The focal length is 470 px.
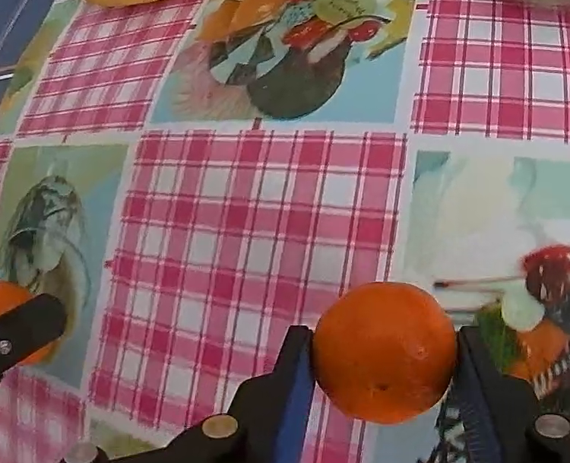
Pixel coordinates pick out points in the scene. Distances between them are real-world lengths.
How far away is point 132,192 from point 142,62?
75 millimetres

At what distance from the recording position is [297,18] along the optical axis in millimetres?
196

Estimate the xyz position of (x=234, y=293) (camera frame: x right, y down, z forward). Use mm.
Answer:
(-19, 23, 172)

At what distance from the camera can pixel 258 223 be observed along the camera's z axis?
0.175 metres

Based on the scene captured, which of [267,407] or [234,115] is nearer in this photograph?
[267,407]

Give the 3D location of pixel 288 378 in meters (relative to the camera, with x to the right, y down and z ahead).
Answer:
(0.000, 0.031, 0.097)

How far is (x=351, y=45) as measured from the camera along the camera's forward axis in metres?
0.179

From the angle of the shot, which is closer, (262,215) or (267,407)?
(267,407)

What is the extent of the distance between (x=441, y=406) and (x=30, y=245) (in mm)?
218

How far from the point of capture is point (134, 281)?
19.3 centimetres

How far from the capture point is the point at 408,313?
0.104 meters

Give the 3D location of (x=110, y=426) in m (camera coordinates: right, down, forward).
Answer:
(-0.079, 0.083, 0.180)

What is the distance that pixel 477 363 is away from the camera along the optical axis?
9.2 cm

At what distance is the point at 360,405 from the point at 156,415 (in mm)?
101

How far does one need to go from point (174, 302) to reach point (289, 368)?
9.3 centimetres

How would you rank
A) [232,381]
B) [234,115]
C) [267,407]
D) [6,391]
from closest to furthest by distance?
[267,407]
[232,381]
[234,115]
[6,391]

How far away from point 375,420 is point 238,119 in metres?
0.131

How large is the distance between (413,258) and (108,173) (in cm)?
14.9

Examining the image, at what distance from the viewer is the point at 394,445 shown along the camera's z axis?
0.444 ft

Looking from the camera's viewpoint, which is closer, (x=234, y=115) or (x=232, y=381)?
(x=232, y=381)

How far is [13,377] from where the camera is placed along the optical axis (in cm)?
21.4

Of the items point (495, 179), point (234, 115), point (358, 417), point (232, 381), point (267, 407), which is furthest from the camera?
point (234, 115)

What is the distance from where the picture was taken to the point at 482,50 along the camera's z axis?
155 mm
